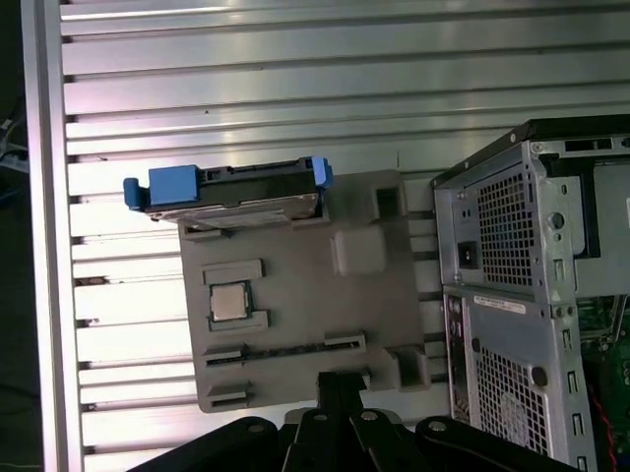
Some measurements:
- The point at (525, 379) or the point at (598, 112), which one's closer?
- Of the two, the point at (598, 112) and the point at (525, 379), the one nearest the camera is the point at (525, 379).
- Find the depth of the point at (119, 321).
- The range from the camera to the point at (119, 321) is 37.3 cm.
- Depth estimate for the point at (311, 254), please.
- The distance between the lens and the point at (311, 254) is 37.0 cm.
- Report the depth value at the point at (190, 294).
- The distance from the camera to the point at (190, 294) is 36.6 cm.
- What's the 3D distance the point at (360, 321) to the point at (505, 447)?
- The estimated distance from the point at (505, 447) to the point at (360, 321) is 27.2 cm.
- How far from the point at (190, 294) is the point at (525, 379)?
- As the crow flies, the point at (525, 379) to the point at (190, 294) is 27.9 cm.
